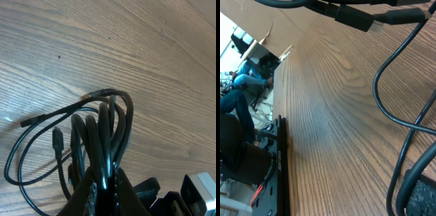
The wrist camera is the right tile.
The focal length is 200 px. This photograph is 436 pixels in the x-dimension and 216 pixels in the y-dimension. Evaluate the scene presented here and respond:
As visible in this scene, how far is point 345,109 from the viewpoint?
328 millimetres

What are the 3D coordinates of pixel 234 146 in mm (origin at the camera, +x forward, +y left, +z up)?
(276, 138, -57)

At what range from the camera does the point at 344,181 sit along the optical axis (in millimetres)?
252

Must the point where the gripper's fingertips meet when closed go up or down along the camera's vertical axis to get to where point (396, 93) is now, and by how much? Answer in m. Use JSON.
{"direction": "up", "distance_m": 0.053}

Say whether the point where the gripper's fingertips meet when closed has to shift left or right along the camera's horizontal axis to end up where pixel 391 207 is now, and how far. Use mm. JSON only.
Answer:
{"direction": "right", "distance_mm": 71}

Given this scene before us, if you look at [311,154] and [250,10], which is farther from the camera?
[250,10]

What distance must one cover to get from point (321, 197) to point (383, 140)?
0.113 m

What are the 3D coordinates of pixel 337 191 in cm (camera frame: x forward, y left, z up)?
(25.2, -1.1, -10.7)

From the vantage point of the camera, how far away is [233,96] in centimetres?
173.7

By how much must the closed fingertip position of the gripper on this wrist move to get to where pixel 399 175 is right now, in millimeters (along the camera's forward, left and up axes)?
(114, -82, -35)

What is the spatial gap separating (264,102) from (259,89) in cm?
37.4

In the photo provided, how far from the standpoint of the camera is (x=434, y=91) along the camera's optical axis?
22.5 cm

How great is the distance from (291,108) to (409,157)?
0.333 m

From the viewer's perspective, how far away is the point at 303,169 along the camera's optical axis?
324 millimetres

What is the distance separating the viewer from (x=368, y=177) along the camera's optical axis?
0.232 m

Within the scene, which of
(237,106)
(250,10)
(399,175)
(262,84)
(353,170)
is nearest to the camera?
(399,175)

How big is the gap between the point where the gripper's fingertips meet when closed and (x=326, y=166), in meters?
0.203

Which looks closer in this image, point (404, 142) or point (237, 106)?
point (404, 142)

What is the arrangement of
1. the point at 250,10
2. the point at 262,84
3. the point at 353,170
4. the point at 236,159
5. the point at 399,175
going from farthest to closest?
the point at 262,84 > the point at 250,10 > the point at 236,159 > the point at 353,170 > the point at 399,175

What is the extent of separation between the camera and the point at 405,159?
212 mm

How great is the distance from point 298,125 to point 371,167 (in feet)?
0.698

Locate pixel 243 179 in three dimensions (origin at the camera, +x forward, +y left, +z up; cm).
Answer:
(31.2, 14.1, -12.0)

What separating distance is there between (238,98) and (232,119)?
1.610 m

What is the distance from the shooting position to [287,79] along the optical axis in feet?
2.067

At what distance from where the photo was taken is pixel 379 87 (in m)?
0.298

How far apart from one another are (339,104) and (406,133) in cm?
14.5

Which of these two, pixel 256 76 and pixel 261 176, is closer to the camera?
pixel 261 176
